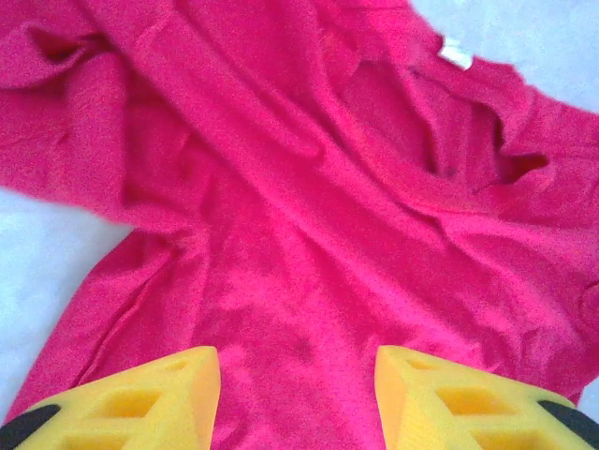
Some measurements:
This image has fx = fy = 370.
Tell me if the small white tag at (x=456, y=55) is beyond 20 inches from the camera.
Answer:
no
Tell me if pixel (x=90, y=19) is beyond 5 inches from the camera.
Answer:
yes
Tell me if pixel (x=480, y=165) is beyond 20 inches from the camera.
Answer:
no
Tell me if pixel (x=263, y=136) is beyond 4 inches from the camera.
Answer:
yes
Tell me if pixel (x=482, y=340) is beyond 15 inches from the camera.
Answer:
no
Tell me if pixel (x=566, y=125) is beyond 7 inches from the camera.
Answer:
yes
